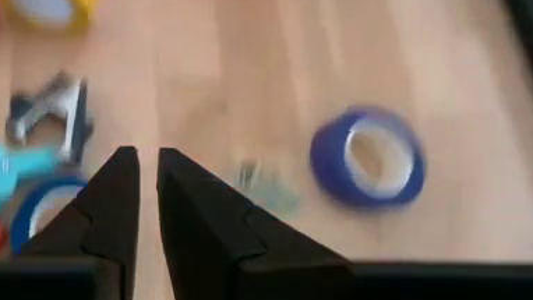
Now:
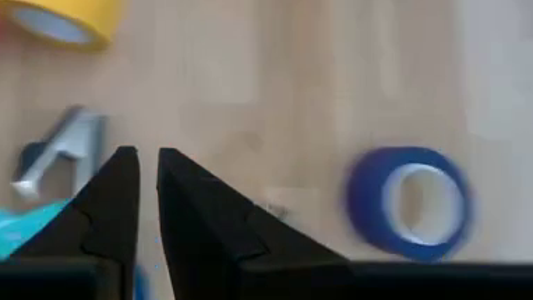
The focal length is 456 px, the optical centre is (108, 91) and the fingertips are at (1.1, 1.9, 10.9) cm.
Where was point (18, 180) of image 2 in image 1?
[10, 128]
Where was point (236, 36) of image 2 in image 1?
[200, 25]
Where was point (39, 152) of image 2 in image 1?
[29, 109]
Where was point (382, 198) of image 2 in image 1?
[344, 156]
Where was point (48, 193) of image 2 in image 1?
[35, 141]
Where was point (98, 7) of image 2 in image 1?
out of view
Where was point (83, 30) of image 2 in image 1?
[66, 0]
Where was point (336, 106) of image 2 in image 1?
[295, 81]
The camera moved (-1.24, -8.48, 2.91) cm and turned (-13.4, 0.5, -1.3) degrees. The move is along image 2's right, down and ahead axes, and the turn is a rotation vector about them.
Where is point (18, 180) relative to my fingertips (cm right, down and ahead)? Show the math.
Same point in image 1: (10, 128)
Lens distortion: small
With the camera's turn undone = (10, 128) rotated by (13.4, -0.5, 1.3) degrees = (5, 18)
Disparity in y = 18 - 180 = -162 px
Pixels from centre = 18 - 91 = -73 px
Depth = (focal length · move down - pixels from centre · move ahead) / disparity = (456 · (-8.48) - (-73) · 2.91) / (-162) = (-3866.88 - (-212.43)) / (-162) = -3654.45 / (-162) = 22.6 cm
Right of the camera = (x - centre x) · depth / focal length = (18 - 108) · 22.6 / 456 = -4.5 cm
Down from the camera = (y - centre y) · depth / focal length = (180 - 91) · 22.6 / 456 = 4.4 cm
From the fingertips = (right, down, depth) - fingertips = (-4.5, 4.4, 22.6) - (1.1, 1.9, 10.9) = (-5.6, 2.5, 11.7) cm
Would closing now pinch that exact spot? no
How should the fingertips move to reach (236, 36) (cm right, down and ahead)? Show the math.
Same point in image 1: (200, 25)
Lens distortion: small
With the camera's turn undone = (200, 25) rotated by (13.4, -0.5, 1.3) degrees = (204, -87)
Disparity in y = -87 - 36 = -123 px
Pixels from centre = -87 - 91 = -178 px
Depth = (focal length · move down - pixels from centre · move ahead) / disparity = (456 · (-8.48) - (-178) · 2.91) / (-123) = (-3866.88 - (-517.98)) / (-123) = -3348.9 / (-123) = 27.2 cm
Right of the camera = (x - centre x) · depth / focal length = (236 - 108) · 27.2 / 456 = 7.6 cm
Down from the camera = (y - centre y) · depth / focal length = (36 - 91) · 27.2 / 456 = -3.3 cm
From the fingertips = (right, down, depth) - fingertips = (7.6, -3.3, 27.2) - (1.1, 1.9, 10.9) = (6.5, -5.2, 16.3) cm
Would closing now pinch that exact spot? no
